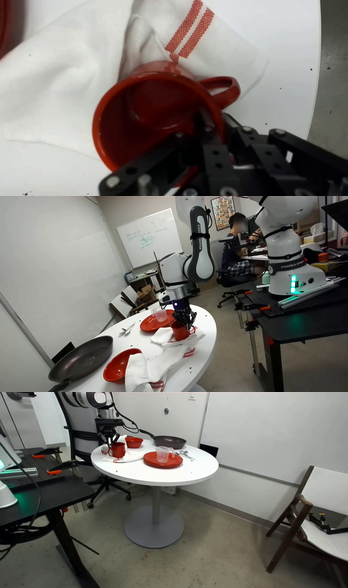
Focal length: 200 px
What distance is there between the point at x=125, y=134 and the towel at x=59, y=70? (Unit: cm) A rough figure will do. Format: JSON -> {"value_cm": 9}
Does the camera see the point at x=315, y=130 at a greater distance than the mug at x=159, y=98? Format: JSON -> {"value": true}
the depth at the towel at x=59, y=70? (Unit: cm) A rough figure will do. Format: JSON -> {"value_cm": 19}
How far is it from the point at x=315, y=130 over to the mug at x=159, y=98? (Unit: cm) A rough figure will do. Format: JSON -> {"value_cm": 127}
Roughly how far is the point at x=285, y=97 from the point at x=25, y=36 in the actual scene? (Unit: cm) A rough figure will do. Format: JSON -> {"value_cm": 29}
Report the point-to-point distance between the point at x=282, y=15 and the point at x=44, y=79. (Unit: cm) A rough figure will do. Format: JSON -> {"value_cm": 23}
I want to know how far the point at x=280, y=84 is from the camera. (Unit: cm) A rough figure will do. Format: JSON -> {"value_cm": 21}
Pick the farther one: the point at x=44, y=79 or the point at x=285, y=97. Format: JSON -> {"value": "point at x=285, y=97"}
